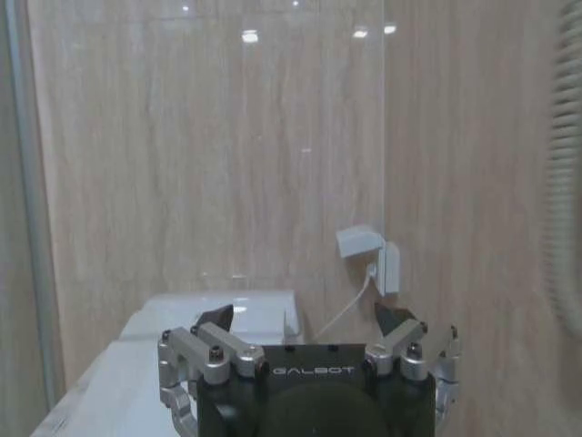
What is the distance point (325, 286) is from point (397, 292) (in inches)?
9.06

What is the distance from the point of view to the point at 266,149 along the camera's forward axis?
2.907 feet

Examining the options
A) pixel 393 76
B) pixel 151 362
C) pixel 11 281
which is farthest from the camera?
pixel 11 281

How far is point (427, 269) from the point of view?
1.922 feet

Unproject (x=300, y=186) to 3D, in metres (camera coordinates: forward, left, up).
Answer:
(0.894, -0.017, 0.083)

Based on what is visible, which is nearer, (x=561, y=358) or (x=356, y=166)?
(x=561, y=358)

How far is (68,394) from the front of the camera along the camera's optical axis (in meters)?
0.613

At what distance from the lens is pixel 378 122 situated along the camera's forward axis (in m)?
0.869

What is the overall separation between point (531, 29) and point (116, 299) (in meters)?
1.096

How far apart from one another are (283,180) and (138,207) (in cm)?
45.5

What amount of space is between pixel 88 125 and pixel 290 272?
0.708 meters

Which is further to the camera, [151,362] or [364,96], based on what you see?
[364,96]

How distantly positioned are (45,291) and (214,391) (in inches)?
44.00

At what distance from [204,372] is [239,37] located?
34.06 inches

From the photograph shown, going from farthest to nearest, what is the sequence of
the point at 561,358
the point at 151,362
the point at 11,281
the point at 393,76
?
the point at 11,281 → the point at 393,76 → the point at 151,362 → the point at 561,358

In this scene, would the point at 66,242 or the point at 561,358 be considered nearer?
the point at 561,358

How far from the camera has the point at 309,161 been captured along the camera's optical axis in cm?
88.6

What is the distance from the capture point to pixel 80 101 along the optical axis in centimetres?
90.0

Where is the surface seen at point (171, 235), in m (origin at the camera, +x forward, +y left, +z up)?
(0.923, 0.385, -0.029)

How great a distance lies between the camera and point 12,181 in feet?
2.820

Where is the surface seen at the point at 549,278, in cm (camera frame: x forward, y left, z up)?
(25.7, -22.2, -3.6)

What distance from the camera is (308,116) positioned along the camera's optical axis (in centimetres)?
87.2

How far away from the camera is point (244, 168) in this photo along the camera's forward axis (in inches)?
35.19
